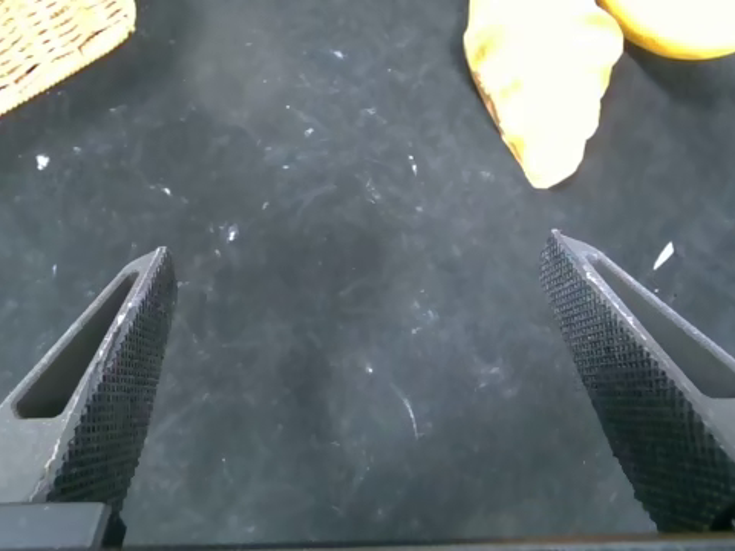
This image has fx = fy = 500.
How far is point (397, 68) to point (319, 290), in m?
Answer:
Around 0.136 m
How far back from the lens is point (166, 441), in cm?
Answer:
Around 19.2 cm
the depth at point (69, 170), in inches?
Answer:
Around 8.3 in
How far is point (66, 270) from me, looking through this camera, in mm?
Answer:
Around 200 mm
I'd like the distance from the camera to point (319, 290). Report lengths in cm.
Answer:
Around 22.8 cm
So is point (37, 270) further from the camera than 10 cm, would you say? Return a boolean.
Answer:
True
